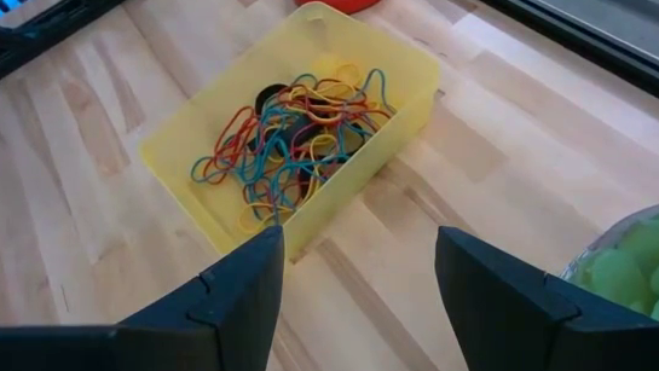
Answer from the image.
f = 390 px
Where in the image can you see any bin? (x=362, y=173)
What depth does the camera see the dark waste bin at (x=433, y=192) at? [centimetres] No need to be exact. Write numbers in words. Not in this picture
